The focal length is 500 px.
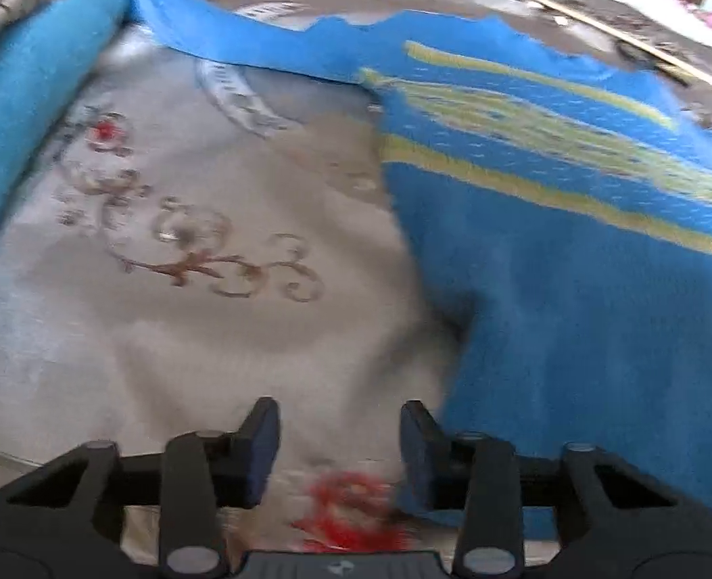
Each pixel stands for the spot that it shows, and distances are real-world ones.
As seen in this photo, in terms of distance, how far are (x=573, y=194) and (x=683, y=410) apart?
0.158 meters

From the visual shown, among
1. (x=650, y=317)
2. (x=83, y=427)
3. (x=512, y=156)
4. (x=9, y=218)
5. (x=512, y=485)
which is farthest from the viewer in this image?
(x=512, y=156)

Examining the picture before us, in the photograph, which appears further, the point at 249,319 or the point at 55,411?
the point at 249,319

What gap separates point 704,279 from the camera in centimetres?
28.8

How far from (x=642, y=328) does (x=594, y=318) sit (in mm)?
35

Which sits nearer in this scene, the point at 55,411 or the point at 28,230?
the point at 55,411

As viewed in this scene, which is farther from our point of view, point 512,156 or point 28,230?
point 512,156

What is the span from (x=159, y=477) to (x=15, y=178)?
0.737 feet

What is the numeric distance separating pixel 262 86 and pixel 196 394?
23.2cm

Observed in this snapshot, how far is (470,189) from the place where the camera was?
0.286m

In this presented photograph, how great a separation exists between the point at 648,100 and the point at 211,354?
0.470m

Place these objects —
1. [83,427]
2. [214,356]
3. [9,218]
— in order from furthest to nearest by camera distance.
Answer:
1. [9,218]
2. [214,356]
3. [83,427]

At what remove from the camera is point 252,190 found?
25.5cm

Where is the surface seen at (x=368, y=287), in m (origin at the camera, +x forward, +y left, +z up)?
(0.233, -0.006, 0.001)

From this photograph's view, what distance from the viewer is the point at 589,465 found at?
0.085 metres

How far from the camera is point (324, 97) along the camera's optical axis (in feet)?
1.073

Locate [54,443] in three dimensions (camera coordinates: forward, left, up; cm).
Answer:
(15.7, 11.2, -5.8)

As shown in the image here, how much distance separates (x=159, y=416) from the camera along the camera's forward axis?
16.5 centimetres

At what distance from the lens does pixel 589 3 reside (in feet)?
2.233

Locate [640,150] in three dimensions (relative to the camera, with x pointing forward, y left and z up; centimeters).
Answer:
(36.7, -24.2, 11.8)

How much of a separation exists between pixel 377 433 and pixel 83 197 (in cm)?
18.7

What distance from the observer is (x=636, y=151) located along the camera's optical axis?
1.194 ft

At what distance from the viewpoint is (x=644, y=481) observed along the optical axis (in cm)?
7.7
